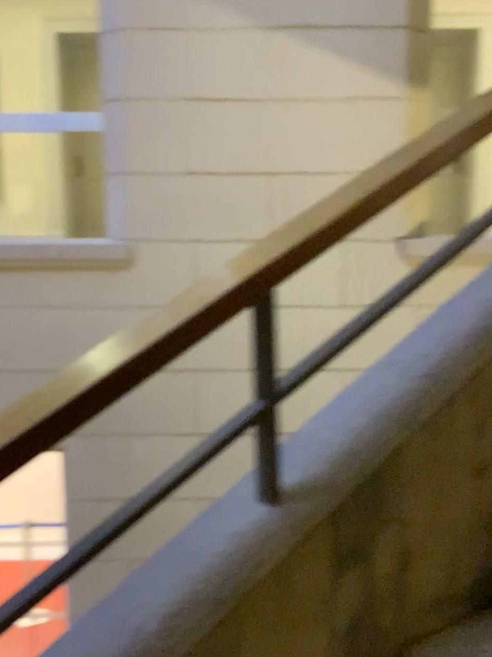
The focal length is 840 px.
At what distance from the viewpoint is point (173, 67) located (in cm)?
494

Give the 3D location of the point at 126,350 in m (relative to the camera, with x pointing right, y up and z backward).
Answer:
(-0.18, -0.03, -1.28)

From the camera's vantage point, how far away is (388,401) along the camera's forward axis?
1.72 metres

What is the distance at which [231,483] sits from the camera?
1.67 m

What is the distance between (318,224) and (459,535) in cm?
72

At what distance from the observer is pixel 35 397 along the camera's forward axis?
4.07 feet

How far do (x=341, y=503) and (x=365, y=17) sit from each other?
3984 millimetres

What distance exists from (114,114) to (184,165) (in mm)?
503

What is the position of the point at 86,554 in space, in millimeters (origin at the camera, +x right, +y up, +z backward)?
(-252, -358, -1338)

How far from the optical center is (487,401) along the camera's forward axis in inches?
68.2

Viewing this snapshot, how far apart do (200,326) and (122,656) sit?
54cm

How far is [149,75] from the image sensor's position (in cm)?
495

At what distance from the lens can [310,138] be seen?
4945 millimetres

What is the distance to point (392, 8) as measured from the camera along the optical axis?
484cm

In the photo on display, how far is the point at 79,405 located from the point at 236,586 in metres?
0.41

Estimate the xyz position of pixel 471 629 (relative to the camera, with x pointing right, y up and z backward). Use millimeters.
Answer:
(456, -609, -1678)

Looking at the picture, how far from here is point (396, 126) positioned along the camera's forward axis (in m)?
4.95
